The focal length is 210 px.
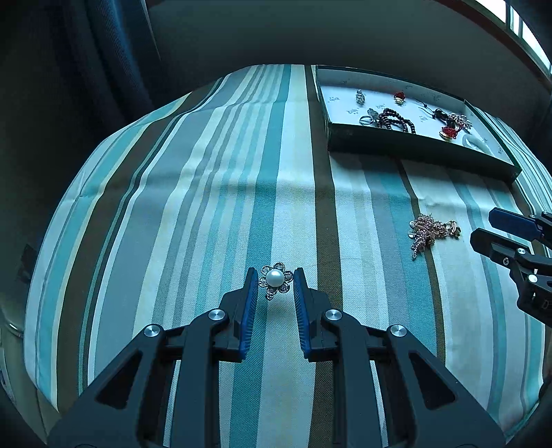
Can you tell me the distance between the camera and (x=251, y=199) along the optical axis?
0.179 metres

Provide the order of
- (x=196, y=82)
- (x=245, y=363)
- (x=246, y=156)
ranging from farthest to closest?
(x=196, y=82) → (x=246, y=156) → (x=245, y=363)

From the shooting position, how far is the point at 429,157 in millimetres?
183

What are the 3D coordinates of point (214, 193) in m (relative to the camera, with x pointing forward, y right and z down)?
(0.186, -0.055, -0.028)

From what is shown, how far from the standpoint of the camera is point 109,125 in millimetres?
475

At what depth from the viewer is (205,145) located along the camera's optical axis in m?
0.229

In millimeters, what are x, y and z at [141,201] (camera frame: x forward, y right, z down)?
(191, -142, -23)

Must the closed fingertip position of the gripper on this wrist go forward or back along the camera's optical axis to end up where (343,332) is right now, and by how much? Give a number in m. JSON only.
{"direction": "back", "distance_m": 0.063}

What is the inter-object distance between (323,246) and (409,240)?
7.4 cm

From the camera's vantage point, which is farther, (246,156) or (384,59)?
(384,59)

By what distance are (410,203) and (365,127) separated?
0.267 feet

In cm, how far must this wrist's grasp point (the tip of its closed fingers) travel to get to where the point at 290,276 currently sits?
1.0

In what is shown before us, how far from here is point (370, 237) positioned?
0.152 m

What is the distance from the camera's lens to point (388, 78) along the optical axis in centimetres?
27.3

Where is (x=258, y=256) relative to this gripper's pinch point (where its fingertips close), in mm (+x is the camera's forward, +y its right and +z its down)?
(21, -12, -11)

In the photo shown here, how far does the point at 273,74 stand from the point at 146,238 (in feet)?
1.398

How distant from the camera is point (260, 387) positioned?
10.3cm

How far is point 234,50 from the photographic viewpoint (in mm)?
547

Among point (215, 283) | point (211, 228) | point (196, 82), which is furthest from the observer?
point (196, 82)

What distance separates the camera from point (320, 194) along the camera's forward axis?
175 mm

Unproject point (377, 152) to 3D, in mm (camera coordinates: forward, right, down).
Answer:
(194, 106, -74)

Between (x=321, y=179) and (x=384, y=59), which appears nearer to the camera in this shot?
(x=321, y=179)

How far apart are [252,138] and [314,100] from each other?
136mm

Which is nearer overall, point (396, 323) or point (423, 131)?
point (396, 323)

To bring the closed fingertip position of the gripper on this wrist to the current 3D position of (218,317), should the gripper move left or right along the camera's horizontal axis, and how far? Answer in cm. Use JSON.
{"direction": "left", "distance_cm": 2.2}

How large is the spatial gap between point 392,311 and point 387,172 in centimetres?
13.2

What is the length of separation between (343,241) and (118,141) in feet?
1.266
